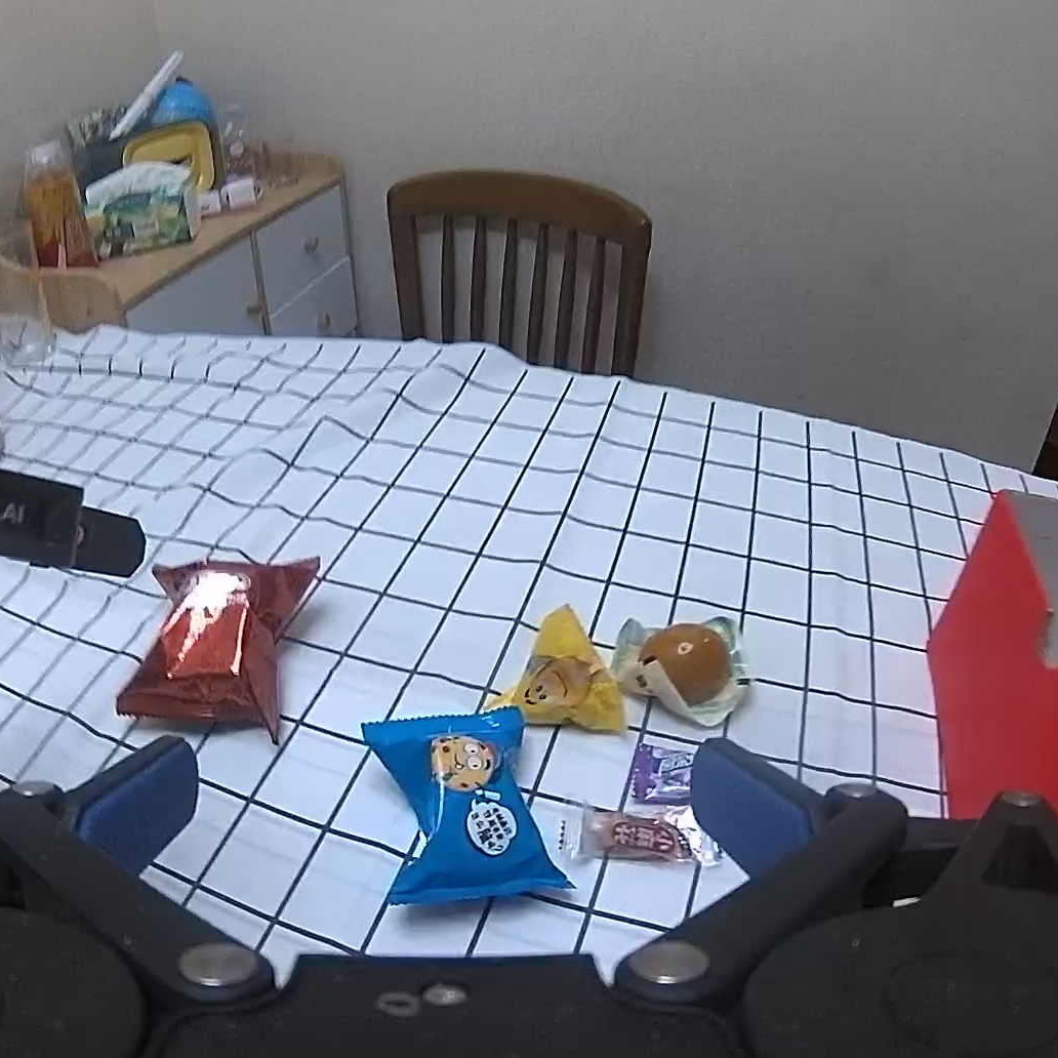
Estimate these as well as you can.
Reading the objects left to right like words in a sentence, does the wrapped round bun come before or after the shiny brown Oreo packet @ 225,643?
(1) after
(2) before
1
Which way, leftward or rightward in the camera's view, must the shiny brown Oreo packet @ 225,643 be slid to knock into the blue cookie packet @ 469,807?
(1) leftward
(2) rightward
2
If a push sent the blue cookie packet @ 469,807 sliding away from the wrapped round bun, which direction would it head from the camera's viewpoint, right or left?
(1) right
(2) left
2
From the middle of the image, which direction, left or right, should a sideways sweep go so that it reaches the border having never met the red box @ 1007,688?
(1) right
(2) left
2
